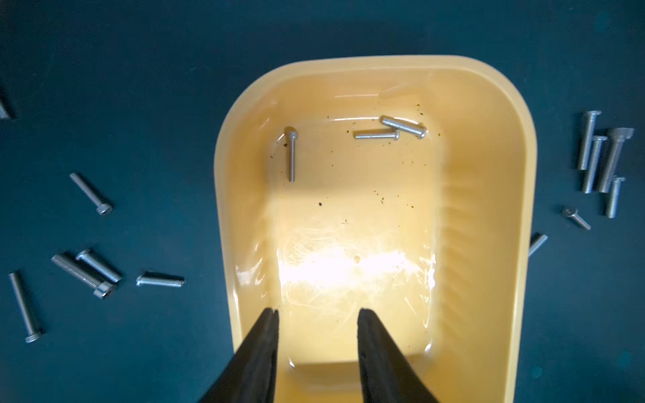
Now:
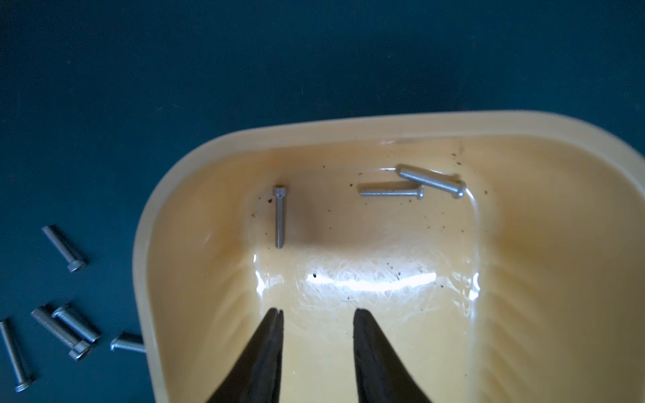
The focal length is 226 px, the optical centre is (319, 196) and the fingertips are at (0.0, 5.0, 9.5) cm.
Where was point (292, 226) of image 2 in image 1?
[301, 165]
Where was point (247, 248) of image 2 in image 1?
[267, 183]
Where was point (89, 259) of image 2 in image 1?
[115, 204]
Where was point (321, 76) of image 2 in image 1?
[325, 49]
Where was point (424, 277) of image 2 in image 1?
[399, 201]
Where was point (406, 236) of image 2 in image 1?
[387, 170]
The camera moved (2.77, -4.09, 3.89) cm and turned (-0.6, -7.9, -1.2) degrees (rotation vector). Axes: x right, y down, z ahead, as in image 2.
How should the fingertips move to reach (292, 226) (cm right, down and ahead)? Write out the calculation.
In image 1: (301, 165)
Lens distortion: small
Without the rotation = (301, 165) rotated by (0.6, 7.9, 1.2) degrees = (333, 163)
Parallax in y = 163 − 226 = -63 px
Pixels from centre = 163 − 196 = -33 px
Depth = (focal length × move down − pixels from centre × move ahead) ÷ parallax = (226 × (-4.09) − (-33) × 3.89) ÷ (-63) = (-924.34 − (-128.37)) ÷ (-63) = -795.97 ÷ (-63) = 12.6 cm
Right of the camera = (x − centre x) × depth ÷ focal length = (292 − 319) × 12.6 ÷ 226 = -1.5 cm
Down from the camera = (y − centre y) × depth ÷ focal length = (226 − 196) × 12.6 ÷ 226 = 1.7 cm
From the fingertips = (right, down, depth) − fingertips = (-1.5, 1.7, 12.6) − (0.0, 5.0, 9.5) = (-1.5, -3.3, 3.1) cm
Would the fingertips close on that exact spot? no
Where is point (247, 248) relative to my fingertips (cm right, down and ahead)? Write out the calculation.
In image 1: (267, 183)
Lens distortion: small
Without the rotation = (267, 183) rotated by (0.6, 7.9, 1.2) degrees = (299, 180)
Parallax in y = 180 − 248 = -68 px
Pixels from centre = 180 − 196 = -16 px
Depth = (focal length × move down − pixels from centre × move ahead) ÷ parallax = (226 × (-4.09) − (-16) × 3.89) ÷ (-68) = (-924.34 − (-62.24)) ÷ (-68) = -862.1 ÷ (-68) = 12.7 cm
Right of the camera = (x − centre x) × depth ÷ focal length = (247 − 319) × 12.7 ÷ 226 = -4.0 cm
Down from the camera = (y − centre y) × depth ÷ focal length = (248 − 196) × 12.7 ÷ 226 = 2.9 cm
From the fingertips = (right, down, depth) − fingertips = (-4.0, 2.9, 12.7) − (0.0, 5.0, 9.5) = (-4.0, -2.1, 3.2) cm
Would the fingertips close on that exact spot? no
